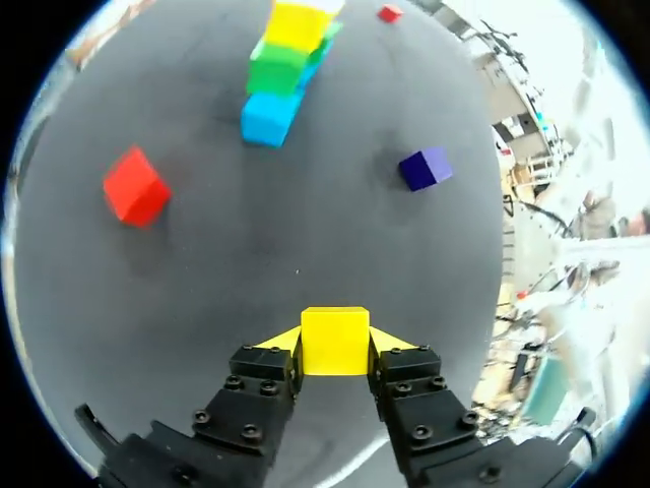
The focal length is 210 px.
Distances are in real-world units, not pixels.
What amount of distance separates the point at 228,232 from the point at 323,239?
6.4cm

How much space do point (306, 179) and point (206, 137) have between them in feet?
0.264

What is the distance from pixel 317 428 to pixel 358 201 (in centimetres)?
19.3

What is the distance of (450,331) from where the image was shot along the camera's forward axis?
19.9 centimetres

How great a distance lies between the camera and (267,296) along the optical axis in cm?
13.1

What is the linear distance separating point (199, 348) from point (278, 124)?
150mm

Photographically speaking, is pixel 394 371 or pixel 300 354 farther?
pixel 300 354

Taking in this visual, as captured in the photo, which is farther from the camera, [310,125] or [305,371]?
[310,125]

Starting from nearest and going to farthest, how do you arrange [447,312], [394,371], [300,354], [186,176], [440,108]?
[394,371] < [300,354] < [186,176] < [447,312] < [440,108]

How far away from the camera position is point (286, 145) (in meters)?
0.138

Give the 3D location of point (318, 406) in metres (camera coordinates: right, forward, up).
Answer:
(-0.013, 0.138, -0.126)

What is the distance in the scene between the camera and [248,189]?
0.128 m

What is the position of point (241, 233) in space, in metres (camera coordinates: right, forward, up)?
(-0.059, 0.126, 0.010)

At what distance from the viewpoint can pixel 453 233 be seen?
0.205 meters

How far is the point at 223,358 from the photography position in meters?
0.115

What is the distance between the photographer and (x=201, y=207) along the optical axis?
0.379 ft

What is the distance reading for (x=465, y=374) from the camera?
21.6 cm

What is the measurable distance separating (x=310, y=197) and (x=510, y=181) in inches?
102.80

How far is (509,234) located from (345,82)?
0.585 meters

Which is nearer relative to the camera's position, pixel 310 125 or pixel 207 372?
pixel 207 372

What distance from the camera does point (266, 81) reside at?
0.292ft

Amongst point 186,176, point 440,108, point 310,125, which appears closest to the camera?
point 186,176

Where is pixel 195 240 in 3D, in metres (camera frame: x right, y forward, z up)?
(-0.087, 0.114, 0.005)
